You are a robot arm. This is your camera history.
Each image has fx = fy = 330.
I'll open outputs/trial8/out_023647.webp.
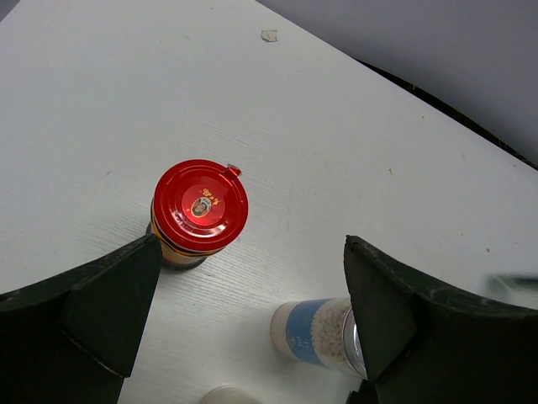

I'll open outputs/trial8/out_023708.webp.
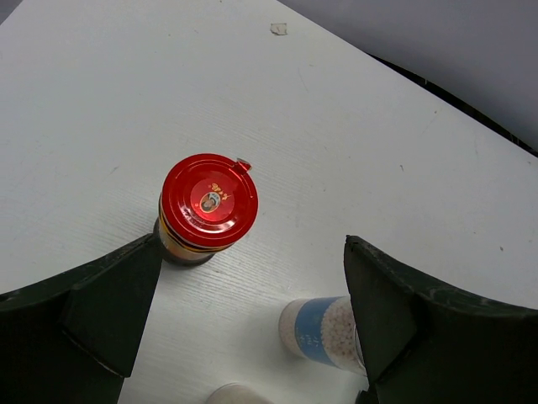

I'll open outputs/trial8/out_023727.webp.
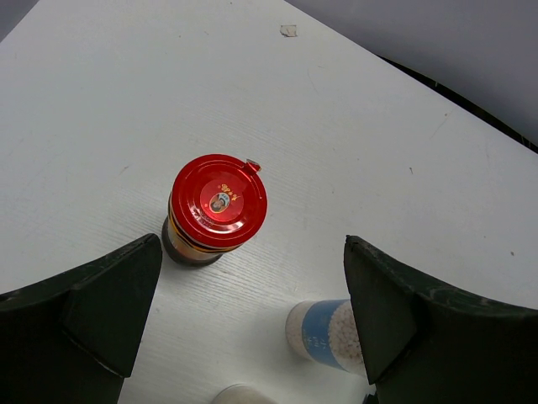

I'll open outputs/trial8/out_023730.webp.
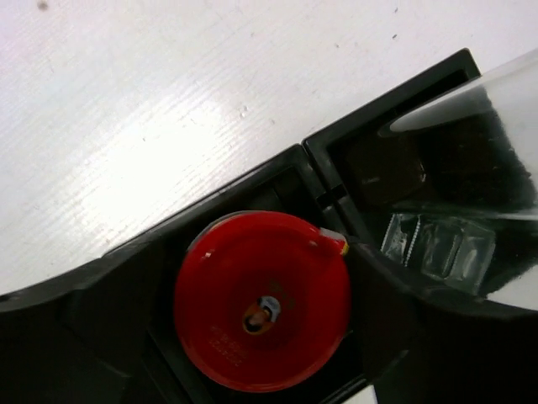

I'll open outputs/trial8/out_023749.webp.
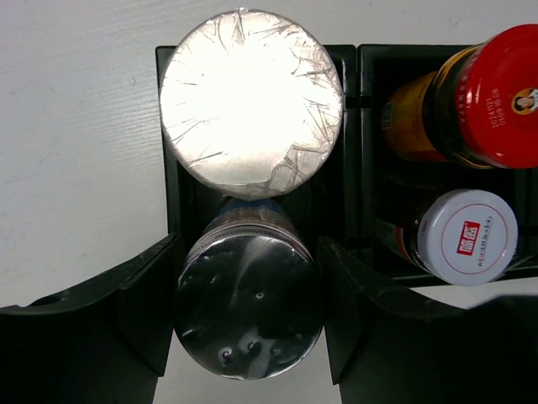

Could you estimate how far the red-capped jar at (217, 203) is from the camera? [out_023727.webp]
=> Around 0.219 metres
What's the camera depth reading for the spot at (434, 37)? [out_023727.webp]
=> Around 0.502 metres
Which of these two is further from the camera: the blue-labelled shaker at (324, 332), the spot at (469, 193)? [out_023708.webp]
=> The spot at (469, 193)
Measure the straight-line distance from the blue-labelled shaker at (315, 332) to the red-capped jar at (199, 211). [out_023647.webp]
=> Around 0.137 metres
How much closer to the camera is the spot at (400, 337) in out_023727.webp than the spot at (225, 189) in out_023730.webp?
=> 0.086 metres
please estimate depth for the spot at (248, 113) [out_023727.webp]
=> Around 0.409 metres
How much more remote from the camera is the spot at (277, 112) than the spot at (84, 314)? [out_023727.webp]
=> Around 0.339 metres
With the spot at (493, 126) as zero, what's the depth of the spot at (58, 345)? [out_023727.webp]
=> Around -0.517 metres
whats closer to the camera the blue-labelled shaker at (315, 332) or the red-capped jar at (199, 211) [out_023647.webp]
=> The red-capped jar
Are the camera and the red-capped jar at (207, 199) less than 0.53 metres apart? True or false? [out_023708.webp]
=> True
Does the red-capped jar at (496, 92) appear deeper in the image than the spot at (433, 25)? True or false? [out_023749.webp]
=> False
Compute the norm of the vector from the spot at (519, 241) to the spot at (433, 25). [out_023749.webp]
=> Around 0.191 metres
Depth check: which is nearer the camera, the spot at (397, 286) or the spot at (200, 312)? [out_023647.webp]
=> The spot at (397, 286)
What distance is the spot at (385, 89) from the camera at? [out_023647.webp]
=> Around 0.537 metres
